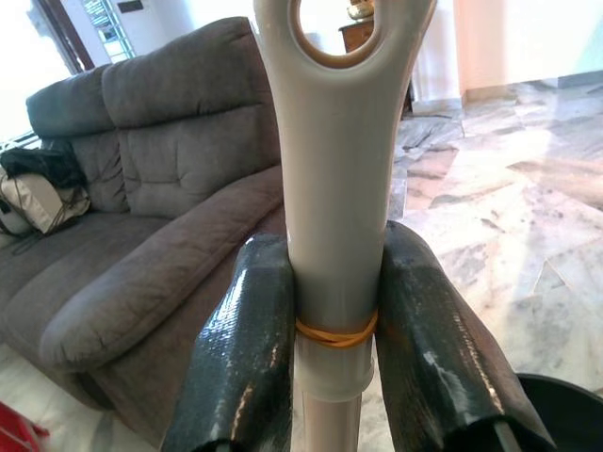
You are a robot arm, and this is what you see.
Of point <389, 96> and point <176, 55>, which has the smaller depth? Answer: point <389, 96>
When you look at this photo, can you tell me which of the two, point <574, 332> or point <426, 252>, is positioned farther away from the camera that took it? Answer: point <574, 332>
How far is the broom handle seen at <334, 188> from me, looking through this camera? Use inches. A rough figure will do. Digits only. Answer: 3
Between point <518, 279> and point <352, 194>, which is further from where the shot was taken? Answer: point <518, 279>
